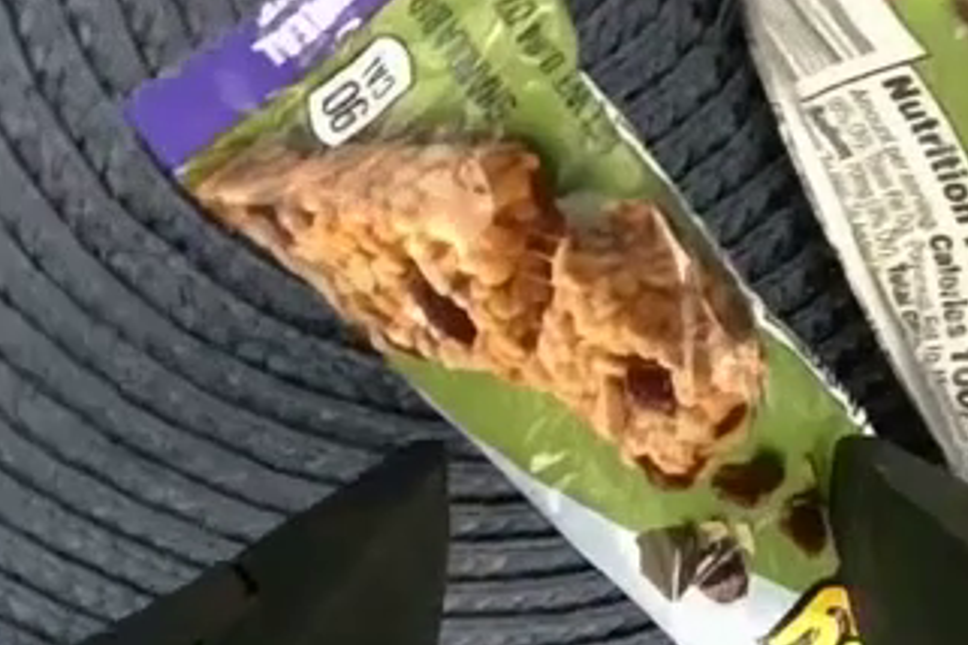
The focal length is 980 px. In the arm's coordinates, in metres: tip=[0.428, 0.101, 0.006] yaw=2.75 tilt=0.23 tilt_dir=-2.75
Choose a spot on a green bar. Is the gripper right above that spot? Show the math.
Green bar: pixel (553, 339)
Going straight down, the gripper lands at: (648, 487)
Offset right in the picture ≈ -0.012 m
Offset up in the picture ≈ 0.019 m
Picture right, in the arm's axes = (cos(yaw), sin(yaw)) = (cos(2.75), sin(2.75)) = (-0.924, 0.382)
Picture up, in the arm's axes = (-sin(yaw), cos(yaw)) = (-0.382, -0.924)
Move = offset right * picture right + offset up * picture up = -0.012 * (-0.924, 0.382) + 0.019 * (-0.382, -0.924) = (0.004, -0.022) m
Goal = tip + move = (0.428, 0.101) + (0.004, -0.022) = (0.432, 0.079) m
Length of the move = sqrt(0.004^2 + (-0.022)^2) = 0.022 m
Lined up (within 0.02 m)? 0.022 >= 0.02, so no
